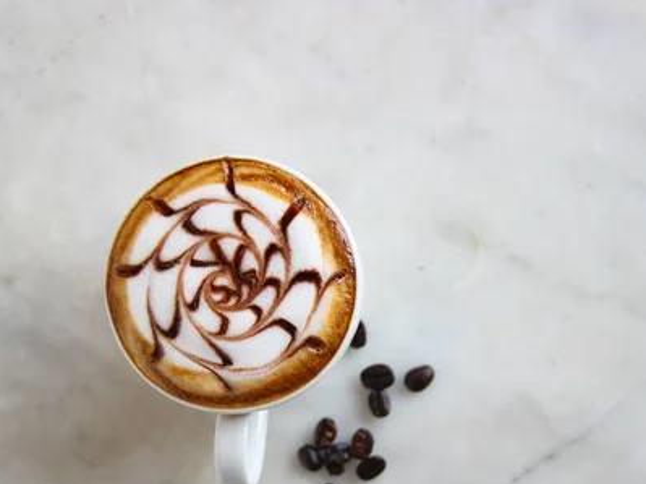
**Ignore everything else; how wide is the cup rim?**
roughly 9.0cm

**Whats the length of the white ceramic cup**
roughly 10.9cm

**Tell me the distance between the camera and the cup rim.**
roughly 48.6cm

